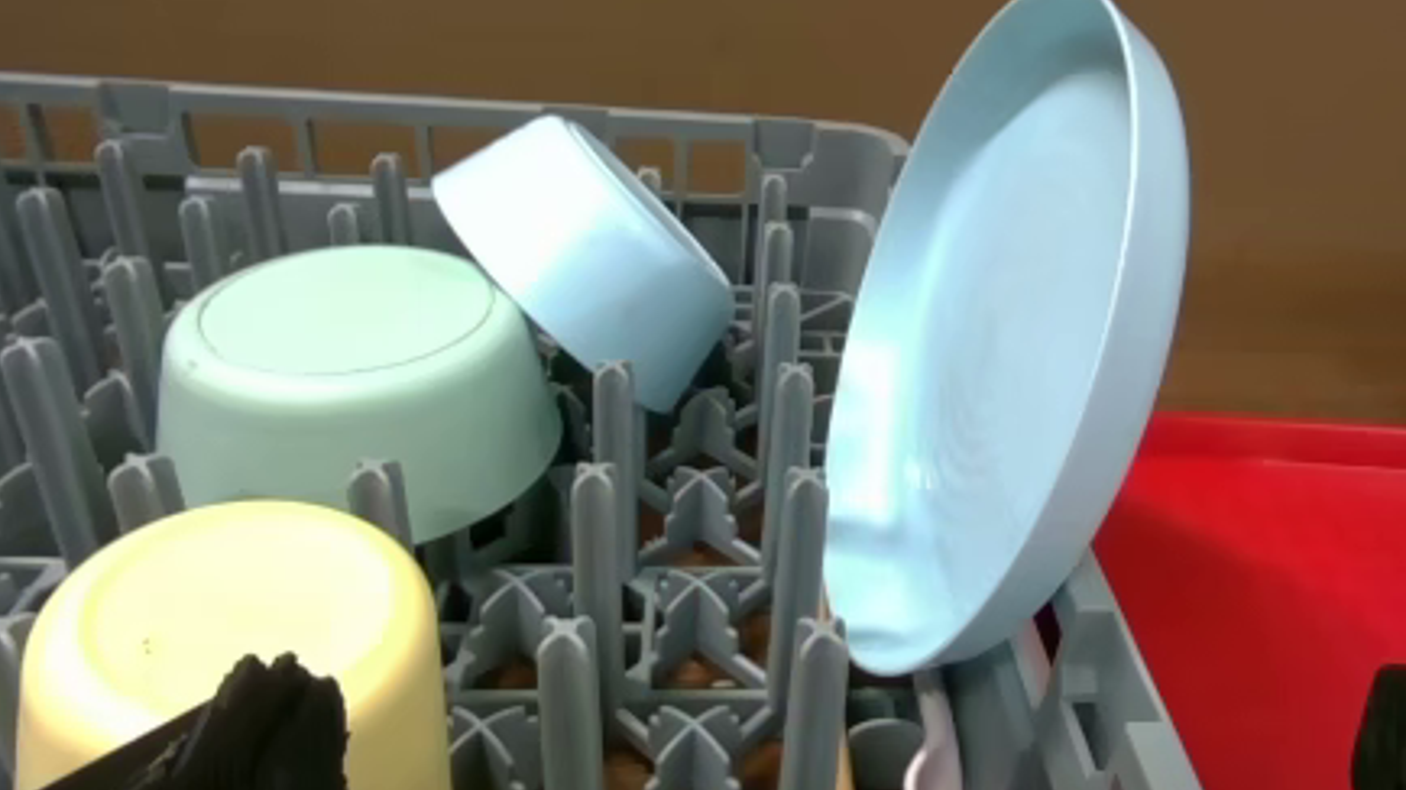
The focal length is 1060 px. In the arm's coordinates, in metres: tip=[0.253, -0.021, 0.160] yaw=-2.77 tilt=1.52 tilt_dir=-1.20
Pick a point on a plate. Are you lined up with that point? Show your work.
Plate: pixel (1012, 318)
Going straight down, the gripper lands: below the image
Error right in the image: about 0.052 m
Error up in the image: about 0.202 m
Image right, in the arm's axes = (cos(yaw), sin(yaw)) = (cos(-2.77), sin(-2.77)) = (-0.932, -0.363)
Image up, in the arm's axes = (-sin(yaw), cos(yaw)) = (0.363, -0.932)
Move = error right * image right + error up * image up = 0.052 * (-0.932, -0.363) + 0.202 * (0.363, -0.932) = (0.025, -0.207) m
Goal = tip + move = (0.253, -0.021) + (0.025, -0.207) = (0.278, -0.228) m
Distance to move = sqrt(0.025^2 + (-0.207)^2) = 0.209 m
Lined up (within 0.02 m)? 0.209 >= 0.02, so no
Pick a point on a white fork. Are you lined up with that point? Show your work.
White fork: pixel (954, 785)
Going straight down, the gripper lands: below the image
Error right in the image: about 0.042 m
Error up in the image: about 0.113 m
Image right, in the arm's axes = (cos(yaw), sin(yaw)) = (cos(-2.77), sin(-2.77)) = (-0.932, -0.363)
Image up, in the arm's axes = (-sin(yaw), cos(yaw)) = (0.363, -0.932)
Move = error right * image right + error up * image up = 0.042 * (-0.932, -0.363) + 0.113 * (0.363, -0.932) = (0.002, -0.121) m
Goal = tip + move = (0.253, -0.021) + (0.002, -0.121) = (0.255, -0.142) m
Distance to move = sqrt(0.002^2 + (-0.121)^2) = 0.121 m
Lined up (within 0.02 m)? 0.121 >= 0.02, so no
